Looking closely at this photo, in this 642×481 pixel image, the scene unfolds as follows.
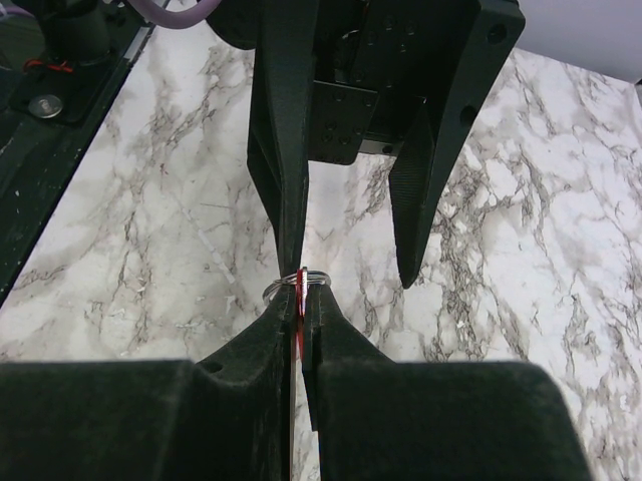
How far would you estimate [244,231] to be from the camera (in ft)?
1.263

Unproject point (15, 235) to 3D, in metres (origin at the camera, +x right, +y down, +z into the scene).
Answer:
(-0.268, -0.006, 0.340)

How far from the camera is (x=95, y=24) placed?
0.400m

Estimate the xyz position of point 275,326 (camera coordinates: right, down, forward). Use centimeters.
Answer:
(-1.2, 2.1, 9.9)

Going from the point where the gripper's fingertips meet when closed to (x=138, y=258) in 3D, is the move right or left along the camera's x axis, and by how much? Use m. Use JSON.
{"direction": "left", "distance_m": 0.159}

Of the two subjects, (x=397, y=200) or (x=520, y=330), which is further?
(x=520, y=330)

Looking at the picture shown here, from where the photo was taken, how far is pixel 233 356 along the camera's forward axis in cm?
8.1

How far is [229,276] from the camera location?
36.4cm

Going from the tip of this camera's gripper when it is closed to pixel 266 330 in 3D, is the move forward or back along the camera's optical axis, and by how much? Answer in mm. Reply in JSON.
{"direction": "back", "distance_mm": 53}

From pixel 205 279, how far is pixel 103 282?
8.5cm

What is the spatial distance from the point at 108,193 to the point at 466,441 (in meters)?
0.411

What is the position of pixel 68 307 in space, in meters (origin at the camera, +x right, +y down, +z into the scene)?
(-0.211, 0.054, 0.325)

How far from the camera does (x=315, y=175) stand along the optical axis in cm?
42.9

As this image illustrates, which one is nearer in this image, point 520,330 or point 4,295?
point 4,295

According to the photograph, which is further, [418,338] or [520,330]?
[520,330]

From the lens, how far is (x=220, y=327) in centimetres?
34.3

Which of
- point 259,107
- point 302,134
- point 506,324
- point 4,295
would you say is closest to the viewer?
point 302,134

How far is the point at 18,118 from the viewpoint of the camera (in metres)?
0.387

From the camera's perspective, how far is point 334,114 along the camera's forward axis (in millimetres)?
196

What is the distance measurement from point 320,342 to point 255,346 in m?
0.014

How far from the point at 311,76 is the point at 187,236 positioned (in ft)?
0.841

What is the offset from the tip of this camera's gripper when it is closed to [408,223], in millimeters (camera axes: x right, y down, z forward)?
(47, -27, 38)

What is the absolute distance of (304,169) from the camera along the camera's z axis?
0.164 metres

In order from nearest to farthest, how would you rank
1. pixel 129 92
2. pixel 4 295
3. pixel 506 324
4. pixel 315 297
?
1. pixel 315 297
2. pixel 4 295
3. pixel 506 324
4. pixel 129 92

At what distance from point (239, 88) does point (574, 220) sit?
43.3 centimetres

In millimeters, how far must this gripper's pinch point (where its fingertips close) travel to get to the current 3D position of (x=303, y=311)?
35

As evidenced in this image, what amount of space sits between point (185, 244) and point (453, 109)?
0.279 metres
